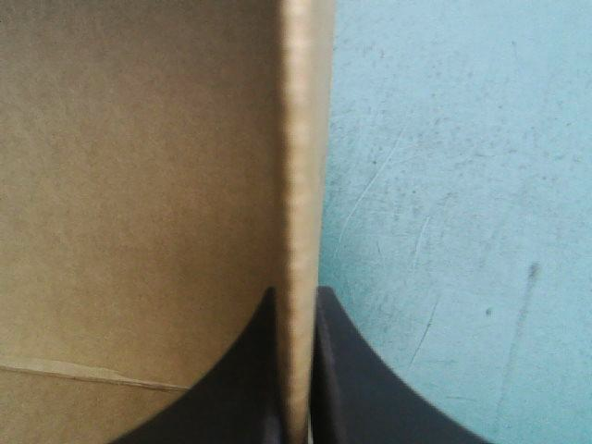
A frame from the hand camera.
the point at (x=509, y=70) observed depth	30 cm
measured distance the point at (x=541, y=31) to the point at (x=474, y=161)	10 cm
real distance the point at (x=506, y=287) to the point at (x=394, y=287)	7 cm
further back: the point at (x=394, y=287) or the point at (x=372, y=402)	The point at (x=394, y=287)
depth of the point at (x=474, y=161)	29 cm
